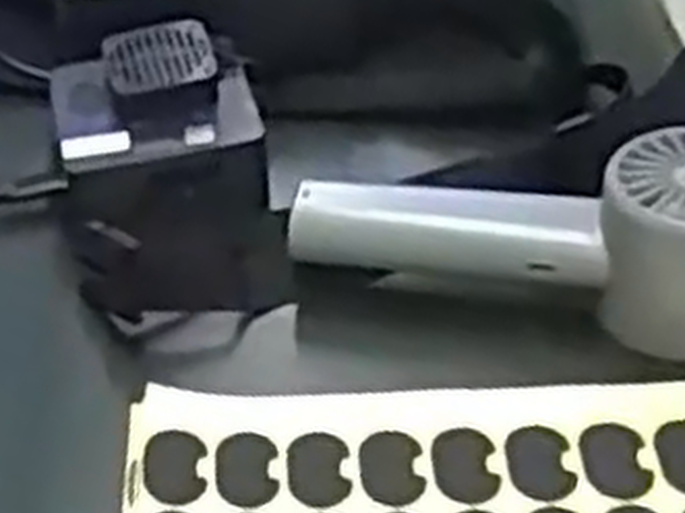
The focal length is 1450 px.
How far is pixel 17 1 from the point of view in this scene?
2.052 ft

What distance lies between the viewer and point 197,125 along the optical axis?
550 mm

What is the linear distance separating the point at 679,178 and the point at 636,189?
0.047 ft

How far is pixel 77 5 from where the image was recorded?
598mm

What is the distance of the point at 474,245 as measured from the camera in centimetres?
50.7

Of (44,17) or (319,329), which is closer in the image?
(319,329)

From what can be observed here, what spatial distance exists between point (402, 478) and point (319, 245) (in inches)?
4.16

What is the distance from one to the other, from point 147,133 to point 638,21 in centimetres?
23.1

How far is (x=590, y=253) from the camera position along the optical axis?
49.5 centimetres

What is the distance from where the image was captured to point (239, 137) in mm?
548

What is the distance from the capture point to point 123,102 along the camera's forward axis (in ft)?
1.80

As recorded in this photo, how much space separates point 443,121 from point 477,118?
0.046 feet

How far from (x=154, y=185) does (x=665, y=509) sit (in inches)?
8.54

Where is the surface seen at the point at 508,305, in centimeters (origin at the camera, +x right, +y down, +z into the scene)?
(5.8, 1.7, 53.0)

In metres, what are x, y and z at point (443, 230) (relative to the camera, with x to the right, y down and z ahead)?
(0.034, -0.009, 0.509)

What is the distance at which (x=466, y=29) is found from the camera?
0.62 meters

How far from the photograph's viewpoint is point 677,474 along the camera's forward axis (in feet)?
1.47

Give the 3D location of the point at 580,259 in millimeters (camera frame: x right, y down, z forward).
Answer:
(77, 1, 496)

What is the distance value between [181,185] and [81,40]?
0.10 metres
